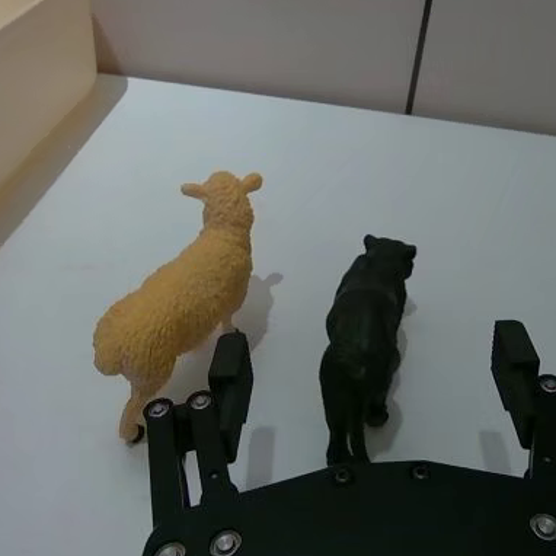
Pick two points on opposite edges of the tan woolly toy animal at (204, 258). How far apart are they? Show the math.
Physical size ≈ 8.7 cm
Edge pixels: (129, 381), (257, 174)
Apparent size = √((257 - 129)² + (381 - 174)²) = 243 px
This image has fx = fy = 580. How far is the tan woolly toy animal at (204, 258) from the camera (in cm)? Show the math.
Distance = focal length · physical size / apparent size = 580 · 8.7 / 243 = 20.8 cm
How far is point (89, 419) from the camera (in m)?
0.203
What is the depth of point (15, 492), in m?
0.181
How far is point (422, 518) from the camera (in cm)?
10.5
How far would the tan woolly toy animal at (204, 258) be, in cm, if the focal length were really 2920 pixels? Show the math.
Distance = focal length · physical size / apparent size = 2920 · 8.7 / 243 = 104.5 cm
